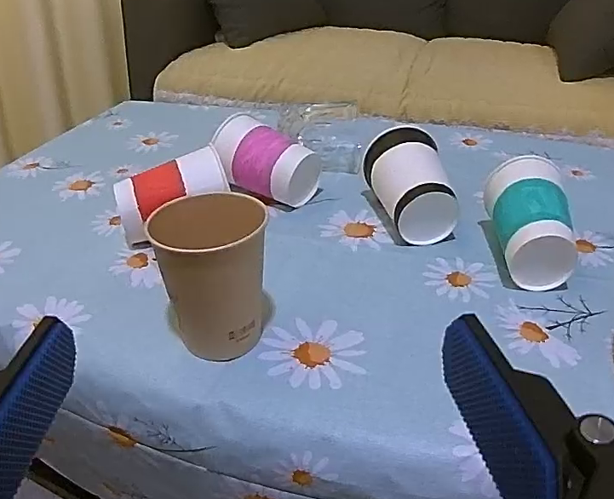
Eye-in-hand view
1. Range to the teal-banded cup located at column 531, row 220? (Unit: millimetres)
Maybe 356 millimetres.
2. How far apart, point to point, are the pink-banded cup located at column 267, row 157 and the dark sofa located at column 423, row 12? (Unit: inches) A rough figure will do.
Straight line: 44 inches.
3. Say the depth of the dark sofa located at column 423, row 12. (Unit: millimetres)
I'd estimate 1341 millimetres.
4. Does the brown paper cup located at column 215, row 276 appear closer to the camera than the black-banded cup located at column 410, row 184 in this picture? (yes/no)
yes
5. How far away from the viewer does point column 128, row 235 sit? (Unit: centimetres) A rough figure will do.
Its depth is about 42 centimetres.
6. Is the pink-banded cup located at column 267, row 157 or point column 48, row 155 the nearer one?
Looks like the pink-banded cup located at column 267, row 157.
